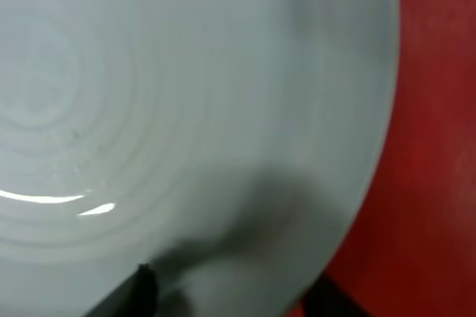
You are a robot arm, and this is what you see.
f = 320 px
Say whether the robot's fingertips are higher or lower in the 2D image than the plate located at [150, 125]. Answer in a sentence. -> The robot's fingertips are lower in the 2D image.
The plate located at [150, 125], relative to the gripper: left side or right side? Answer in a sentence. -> With the gripper as reference, the plate located at [150, 125] sits to the left.
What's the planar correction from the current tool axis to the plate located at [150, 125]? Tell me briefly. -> Move 2.4 centimetres to the left and 4.1 centimetres up.
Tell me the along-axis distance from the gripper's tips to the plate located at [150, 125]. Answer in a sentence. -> Only counting the approach direction, the plate located at [150, 125] is forward of the fingertip plane by 2.5 centimetres.
